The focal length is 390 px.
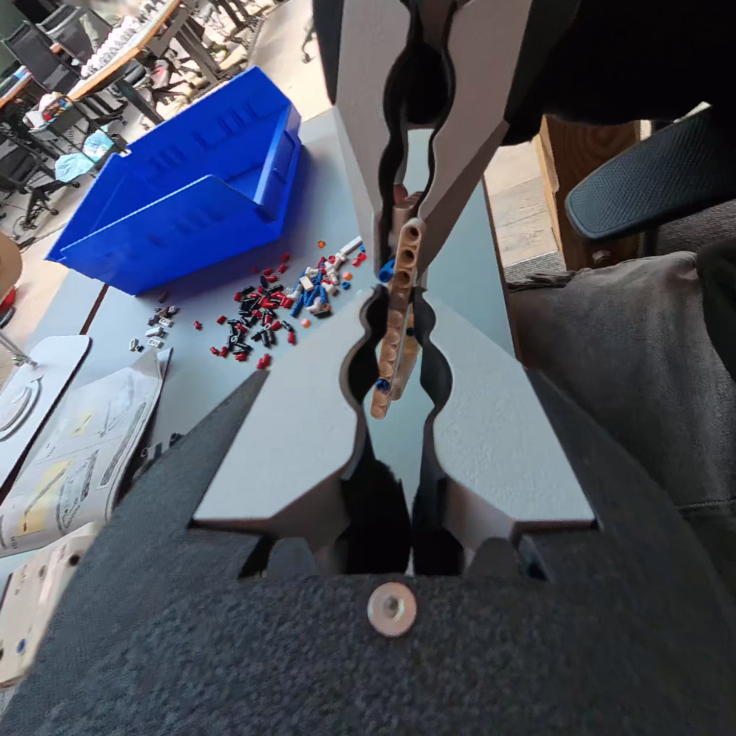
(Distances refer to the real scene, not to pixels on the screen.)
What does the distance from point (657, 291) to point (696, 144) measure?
0.120 meters

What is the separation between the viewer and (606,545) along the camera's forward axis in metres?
0.061

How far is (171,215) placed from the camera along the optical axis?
1.391 feet

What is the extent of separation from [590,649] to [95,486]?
0.448 m

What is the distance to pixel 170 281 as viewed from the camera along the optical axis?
1.789ft

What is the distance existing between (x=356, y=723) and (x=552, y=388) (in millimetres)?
70

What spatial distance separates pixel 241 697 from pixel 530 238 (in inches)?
52.33

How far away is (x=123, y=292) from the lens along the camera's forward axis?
2.010 ft

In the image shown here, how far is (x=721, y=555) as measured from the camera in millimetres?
269

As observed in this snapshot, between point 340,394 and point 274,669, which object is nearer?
point 274,669

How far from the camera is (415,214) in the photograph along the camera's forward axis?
0.137 m

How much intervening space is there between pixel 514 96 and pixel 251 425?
0.129 meters

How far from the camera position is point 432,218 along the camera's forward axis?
0.441 feet

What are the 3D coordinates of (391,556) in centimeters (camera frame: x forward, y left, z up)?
(23.9, -1.5, -10.7)

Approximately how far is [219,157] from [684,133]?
0.569 metres

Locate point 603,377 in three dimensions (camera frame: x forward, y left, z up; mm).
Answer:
(340, -213, -6)

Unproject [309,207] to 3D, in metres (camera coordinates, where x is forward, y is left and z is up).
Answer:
(0.459, 0.067, 0.194)

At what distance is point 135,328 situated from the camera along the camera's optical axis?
0.540m

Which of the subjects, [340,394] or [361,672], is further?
[340,394]

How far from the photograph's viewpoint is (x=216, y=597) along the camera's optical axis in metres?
0.055
